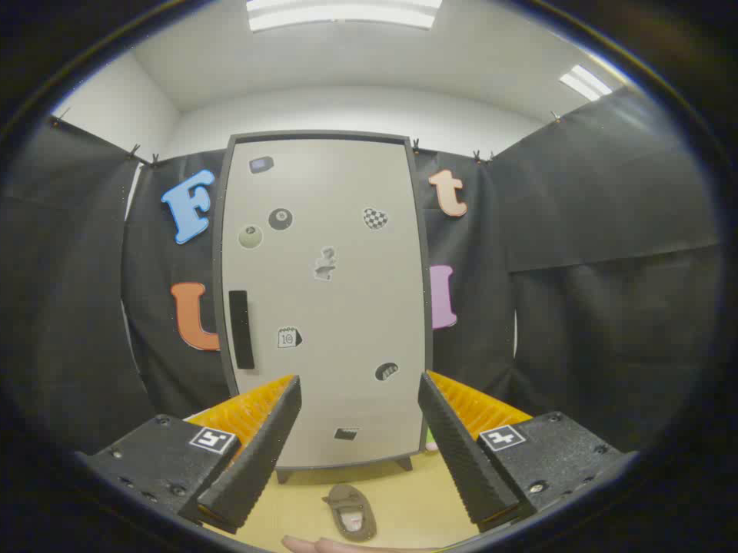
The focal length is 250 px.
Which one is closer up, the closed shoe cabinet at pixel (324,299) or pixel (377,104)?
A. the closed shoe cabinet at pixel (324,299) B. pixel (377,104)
A
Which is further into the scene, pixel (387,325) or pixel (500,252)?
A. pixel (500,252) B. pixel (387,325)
A
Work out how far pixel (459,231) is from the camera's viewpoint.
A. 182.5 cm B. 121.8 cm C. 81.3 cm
B
